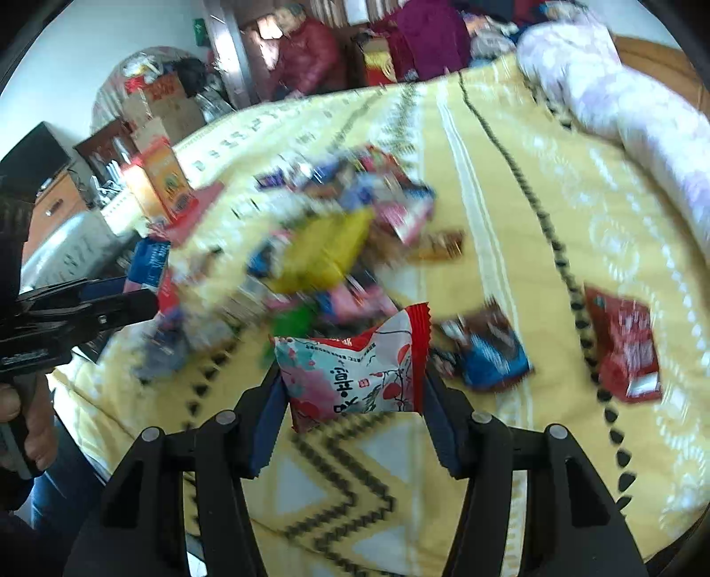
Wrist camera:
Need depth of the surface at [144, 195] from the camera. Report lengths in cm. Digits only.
32.0

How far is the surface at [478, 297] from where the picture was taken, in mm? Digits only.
213

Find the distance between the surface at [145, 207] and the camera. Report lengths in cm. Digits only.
33.9

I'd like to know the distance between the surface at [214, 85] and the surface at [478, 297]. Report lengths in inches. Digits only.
96.3

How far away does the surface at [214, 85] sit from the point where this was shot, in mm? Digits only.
1483

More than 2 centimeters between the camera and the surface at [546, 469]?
Yes

